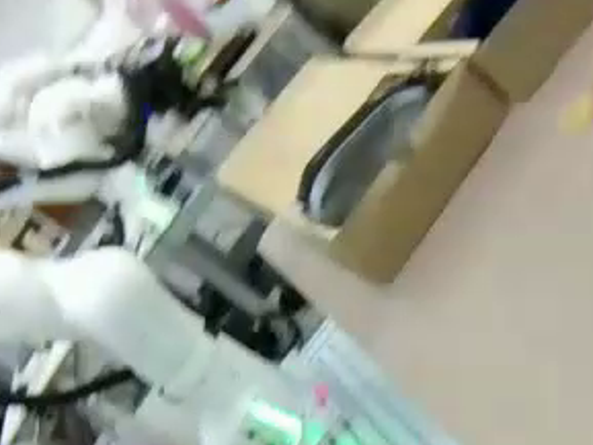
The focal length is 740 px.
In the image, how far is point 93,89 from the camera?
1.153 metres

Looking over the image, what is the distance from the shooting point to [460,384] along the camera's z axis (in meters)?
0.610

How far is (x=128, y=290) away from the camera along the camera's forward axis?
0.910 meters

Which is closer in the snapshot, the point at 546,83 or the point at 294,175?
the point at 546,83

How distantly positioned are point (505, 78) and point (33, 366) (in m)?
2.305

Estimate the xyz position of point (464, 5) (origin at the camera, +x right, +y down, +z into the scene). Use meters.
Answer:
(0.206, -0.279, 0.909)

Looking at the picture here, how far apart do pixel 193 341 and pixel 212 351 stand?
0.031 metres

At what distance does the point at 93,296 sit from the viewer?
0.890 metres

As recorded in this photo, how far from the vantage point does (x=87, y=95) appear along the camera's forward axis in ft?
3.765

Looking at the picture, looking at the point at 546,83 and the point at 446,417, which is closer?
the point at 446,417

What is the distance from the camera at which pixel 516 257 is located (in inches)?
25.74

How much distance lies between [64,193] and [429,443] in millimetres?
657

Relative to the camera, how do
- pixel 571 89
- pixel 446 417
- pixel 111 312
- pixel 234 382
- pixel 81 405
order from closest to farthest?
pixel 446 417 → pixel 571 89 → pixel 111 312 → pixel 234 382 → pixel 81 405

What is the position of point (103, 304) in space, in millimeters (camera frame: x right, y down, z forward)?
(-235, 95, 887)

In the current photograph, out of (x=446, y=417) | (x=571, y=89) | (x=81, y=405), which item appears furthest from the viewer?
(x=81, y=405)

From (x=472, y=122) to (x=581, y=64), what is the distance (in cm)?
13.6

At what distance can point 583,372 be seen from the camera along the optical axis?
0.504m

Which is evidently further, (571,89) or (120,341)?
(120,341)

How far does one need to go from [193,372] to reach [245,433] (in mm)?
112

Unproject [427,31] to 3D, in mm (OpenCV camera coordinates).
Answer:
(164, -249, 942)

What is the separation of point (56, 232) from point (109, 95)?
232.5 centimetres

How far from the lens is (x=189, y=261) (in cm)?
251.9

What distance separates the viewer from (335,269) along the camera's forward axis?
93.5cm
